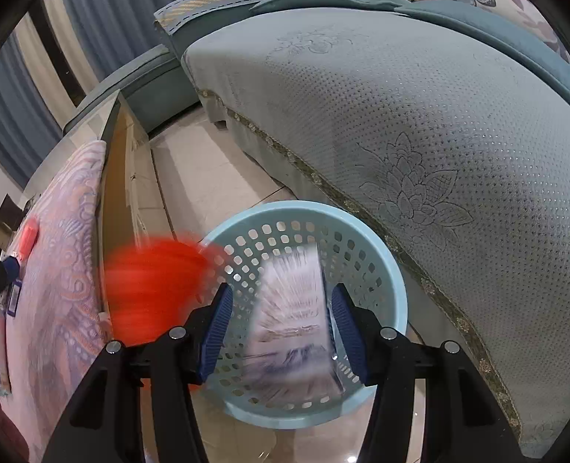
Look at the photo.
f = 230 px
Q: What is the true 3D distance from point (x=384, y=189) to point (x=285, y=192) in mm?
A: about 416 mm
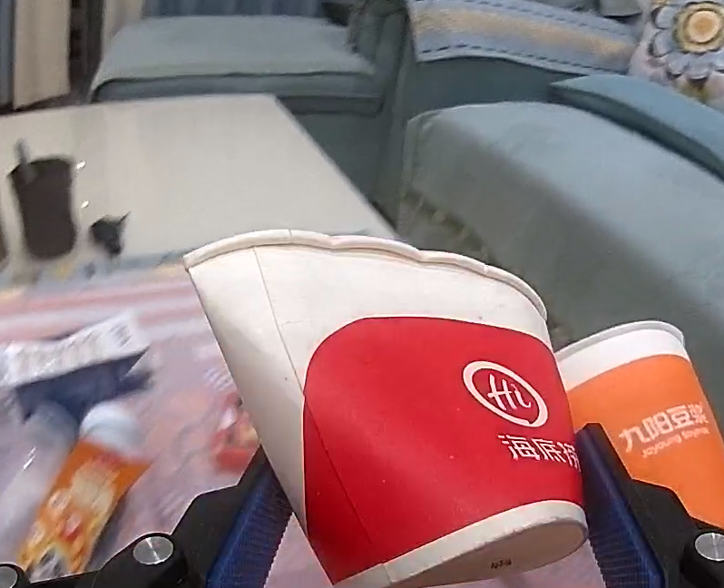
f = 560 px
Q: What is the true 3D distance from point (x=365, y=329) to point (x=698, y=63) in mm?
A: about 1341 mm
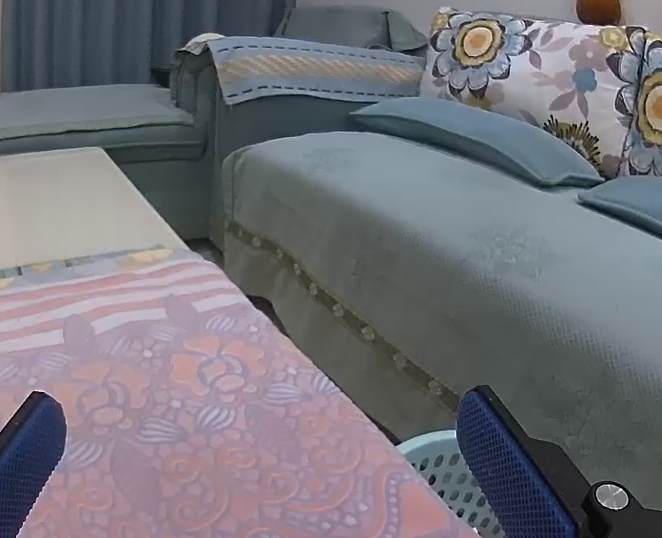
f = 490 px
Q: What is the true 3D distance from point (x=252, y=132) to point (x=617, y=472) in mm?
A: about 1080 mm
